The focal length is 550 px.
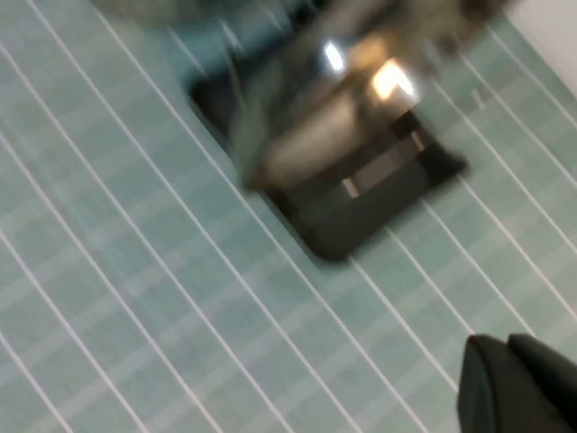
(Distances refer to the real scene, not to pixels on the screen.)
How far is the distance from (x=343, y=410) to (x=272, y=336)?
3.00 inches

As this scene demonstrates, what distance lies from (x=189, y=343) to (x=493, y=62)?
1.164ft

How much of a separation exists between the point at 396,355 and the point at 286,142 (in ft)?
0.608

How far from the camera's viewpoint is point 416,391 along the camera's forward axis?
1.376ft

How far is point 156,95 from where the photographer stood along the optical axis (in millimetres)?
437

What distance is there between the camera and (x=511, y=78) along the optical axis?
0.488 metres

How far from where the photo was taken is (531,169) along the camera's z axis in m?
0.472

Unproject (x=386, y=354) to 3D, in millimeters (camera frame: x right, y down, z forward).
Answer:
(76, 96, 421)

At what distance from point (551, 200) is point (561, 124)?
7.2 centimetres

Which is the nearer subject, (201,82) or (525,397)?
(525,397)

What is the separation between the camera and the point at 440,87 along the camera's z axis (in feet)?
1.565

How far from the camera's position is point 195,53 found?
1.473ft

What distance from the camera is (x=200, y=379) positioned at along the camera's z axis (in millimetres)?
395

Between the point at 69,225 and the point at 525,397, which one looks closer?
the point at 525,397

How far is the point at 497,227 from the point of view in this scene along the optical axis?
17.98 inches

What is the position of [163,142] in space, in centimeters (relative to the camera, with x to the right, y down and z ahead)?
(-9.7, -6.8, 43.0)

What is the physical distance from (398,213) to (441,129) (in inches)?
3.39

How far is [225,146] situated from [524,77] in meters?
0.275

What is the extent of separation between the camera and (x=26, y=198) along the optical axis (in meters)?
0.405

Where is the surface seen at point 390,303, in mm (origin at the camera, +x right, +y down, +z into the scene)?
(81, 59, 429)

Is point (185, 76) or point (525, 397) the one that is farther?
point (185, 76)
